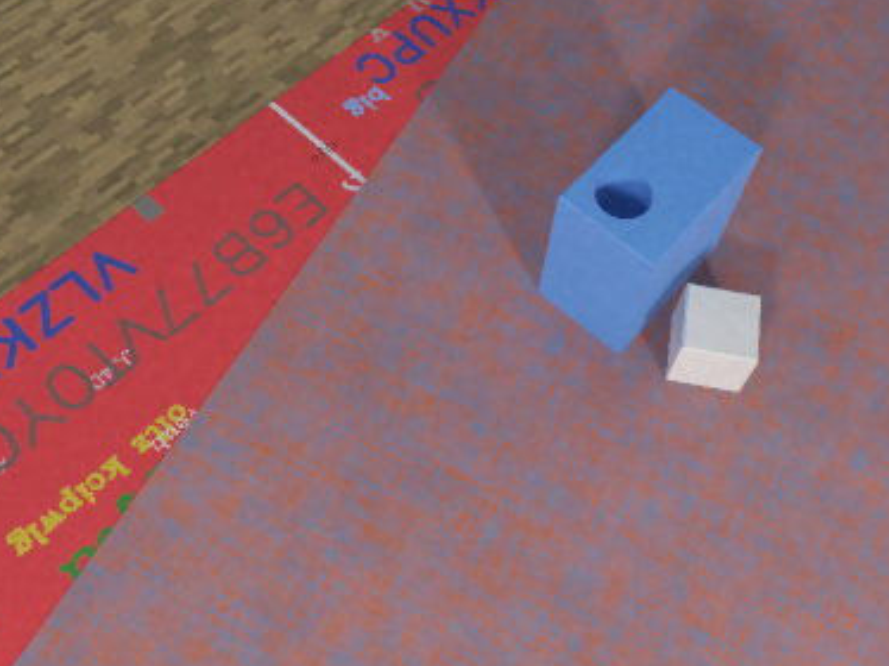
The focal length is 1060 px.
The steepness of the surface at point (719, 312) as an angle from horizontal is 0 deg.
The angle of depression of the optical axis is 63 deg.
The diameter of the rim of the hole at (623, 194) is 2 cm.
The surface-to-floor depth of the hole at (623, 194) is 2 cm.
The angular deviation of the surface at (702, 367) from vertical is 0 deg.
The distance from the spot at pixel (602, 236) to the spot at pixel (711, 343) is 6 cm.
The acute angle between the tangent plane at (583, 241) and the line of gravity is 0 deg.
